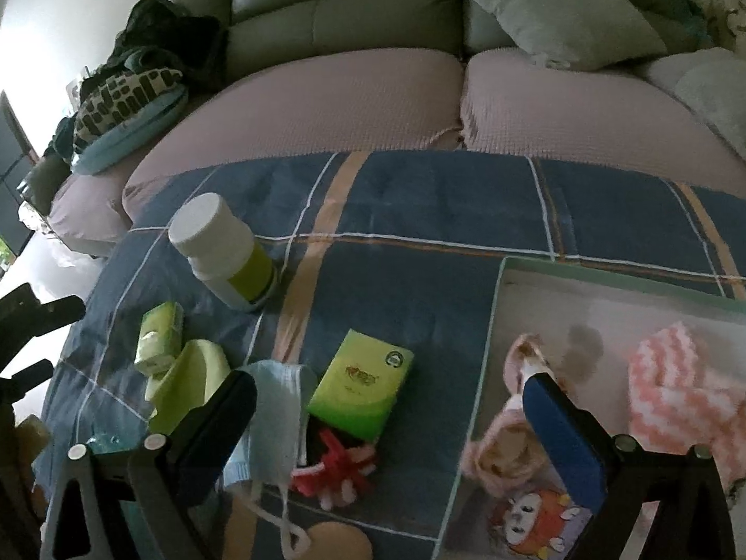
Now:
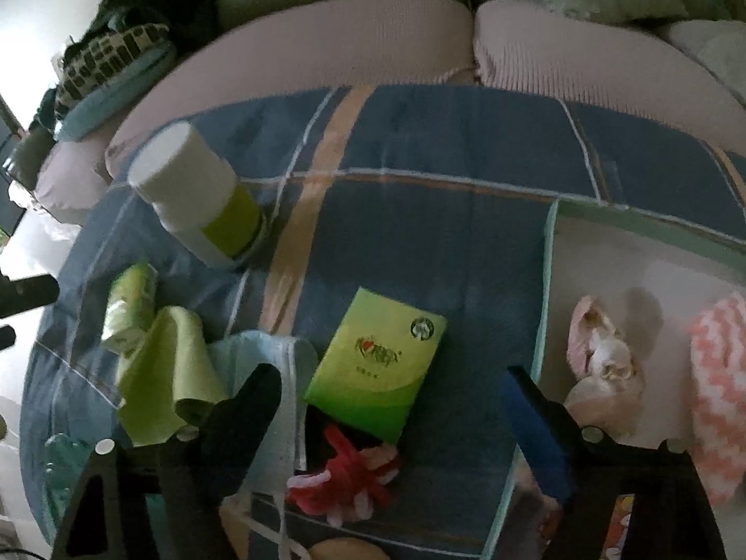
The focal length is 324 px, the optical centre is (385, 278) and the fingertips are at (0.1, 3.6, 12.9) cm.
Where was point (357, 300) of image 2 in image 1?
[348, 338]
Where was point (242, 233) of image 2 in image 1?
[259, 283]
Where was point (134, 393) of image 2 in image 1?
[164, 408]
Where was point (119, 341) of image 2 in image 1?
[150, 365]
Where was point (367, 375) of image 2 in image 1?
[353, 393]
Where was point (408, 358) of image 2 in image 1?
[383, 380]
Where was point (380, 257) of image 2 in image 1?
[367, 305]
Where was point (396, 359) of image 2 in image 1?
[374, 381]
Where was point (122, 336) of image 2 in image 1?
[153, 361]
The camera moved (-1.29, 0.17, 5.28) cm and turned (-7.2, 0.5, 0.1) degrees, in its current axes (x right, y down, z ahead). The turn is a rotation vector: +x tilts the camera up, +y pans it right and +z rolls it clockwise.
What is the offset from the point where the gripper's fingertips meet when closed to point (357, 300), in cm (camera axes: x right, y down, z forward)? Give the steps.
Match in image 1: (348, 338)
Lens distortion: too large to triangulate
Depth ~ 15.4 cm
Right of the camera = (x - centre x) * depth / focal length = (357 - 385) * 15.4 / 324 = -1.3 cm
Down from the camera = (y - centre y) * depth / focal length = (300 - 278) * 15.4 / 324 = 1.0 cm
Offset = (right, down, depth) - fingertips = (-1.3, 1.0, 15.4) - (0.1, 3.6, 12.9) = (-1.4, -2.6, 2.5) cm
Between the fingers? no
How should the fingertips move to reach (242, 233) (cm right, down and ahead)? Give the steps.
Match in image 1: (259, 283)
Lens distortion: too large to triangulate
Depth ~ 18.9 cm
Right of the camera ~ -9.1 cm
Down from the camera ~ -2.8 cm
Offset = (right, down, depth) - fingertips = (-9.1, -2.8, 18.9) - (0.1, 3.6, 12.9) = (-9.2, -6.4, 6.0) cm
Between the fingers? no
